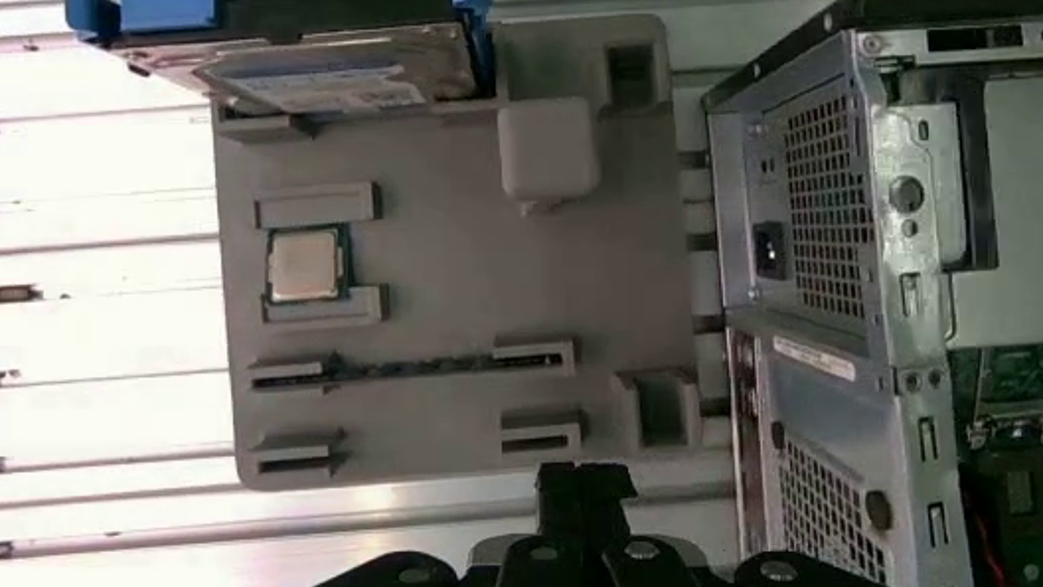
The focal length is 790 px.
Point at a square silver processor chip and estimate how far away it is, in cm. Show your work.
Position in the image: (303, 265)
Edge pixels: (267, 265), (340, 265)
Apparent span = 340 - 267 = 73 px
Physical span ≈ 3.4 cm
Distance = focal length · physical span / apparent span = 790 · 3.4 / 73 = 36.8 cm
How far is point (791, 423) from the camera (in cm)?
28.6
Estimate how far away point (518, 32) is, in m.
0.37
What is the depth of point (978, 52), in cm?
21.3
